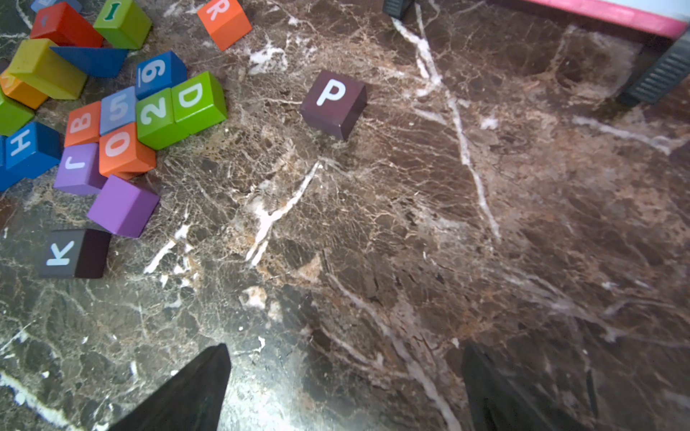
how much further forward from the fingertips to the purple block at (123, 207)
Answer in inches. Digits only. 3.0
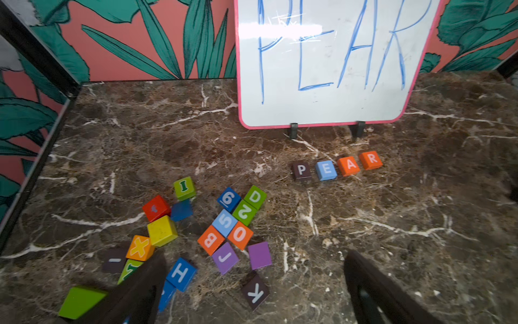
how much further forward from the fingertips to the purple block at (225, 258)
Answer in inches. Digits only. 4.4
